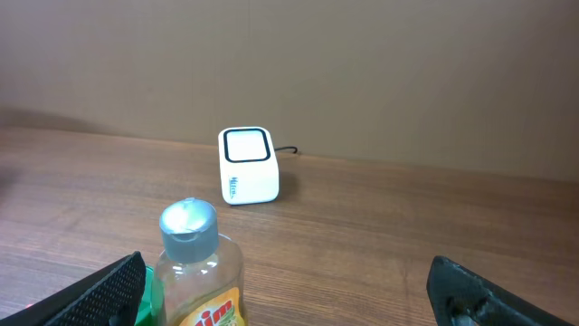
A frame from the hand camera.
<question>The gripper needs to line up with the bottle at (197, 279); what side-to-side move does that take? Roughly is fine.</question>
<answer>5 cm left</answer>
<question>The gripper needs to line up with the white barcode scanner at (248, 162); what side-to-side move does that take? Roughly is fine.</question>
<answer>6 cm left</answer>
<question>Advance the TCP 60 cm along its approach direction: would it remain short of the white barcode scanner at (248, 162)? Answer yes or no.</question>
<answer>no</answer>
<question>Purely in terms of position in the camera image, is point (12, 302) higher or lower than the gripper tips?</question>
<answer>lower</answer>
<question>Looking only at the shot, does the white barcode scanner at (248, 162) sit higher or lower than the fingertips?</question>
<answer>higher</answer>
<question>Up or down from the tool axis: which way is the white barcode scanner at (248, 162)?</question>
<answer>down</answer>
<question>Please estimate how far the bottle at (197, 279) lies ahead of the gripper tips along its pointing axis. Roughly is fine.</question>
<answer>roughly 5 cm</answer>
